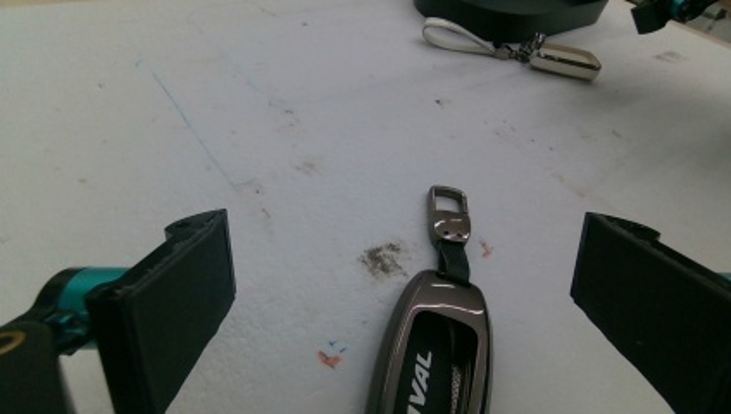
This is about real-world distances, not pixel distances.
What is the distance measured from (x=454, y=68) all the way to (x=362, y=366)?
278mm

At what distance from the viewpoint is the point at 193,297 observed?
0.246 ft

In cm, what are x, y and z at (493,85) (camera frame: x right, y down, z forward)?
(11.1, -10.6, 32.5)

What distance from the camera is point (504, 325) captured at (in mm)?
169

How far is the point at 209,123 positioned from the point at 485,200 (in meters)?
0.176

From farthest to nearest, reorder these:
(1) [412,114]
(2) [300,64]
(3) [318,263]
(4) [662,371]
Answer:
(2) [300,64], (1) [412,114], (3) [318,263], (4) [662,371]

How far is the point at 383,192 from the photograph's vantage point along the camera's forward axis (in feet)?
0.704

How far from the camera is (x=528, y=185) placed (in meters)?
0.239

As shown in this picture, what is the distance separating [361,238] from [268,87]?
0.482 feet

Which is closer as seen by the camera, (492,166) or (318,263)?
(318,263)

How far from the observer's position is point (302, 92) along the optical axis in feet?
0.891

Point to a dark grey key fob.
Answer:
(440,345)

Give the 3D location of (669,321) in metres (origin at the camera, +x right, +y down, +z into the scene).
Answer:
(0.055, 0.021, 0.067)

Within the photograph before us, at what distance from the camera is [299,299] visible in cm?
16.2

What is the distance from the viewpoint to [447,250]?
180 mm

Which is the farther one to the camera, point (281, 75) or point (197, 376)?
point (281, 75)

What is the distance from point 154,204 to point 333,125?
0.119 m

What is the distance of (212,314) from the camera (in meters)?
0.084
